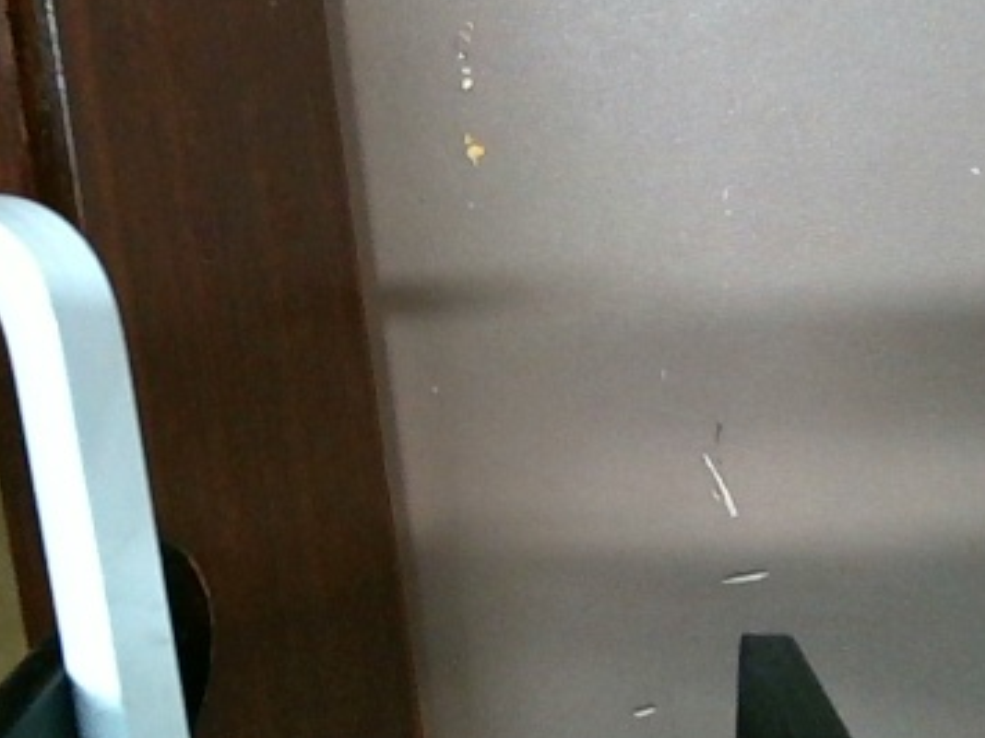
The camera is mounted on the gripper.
The white handle at (x=45, y=283) lies at roughly 4.9 in from the camera.
Along its own axes, the gripper should go toward the white handle at (x=45, y=283) by 1.6 in to the left and 2.4 in up.
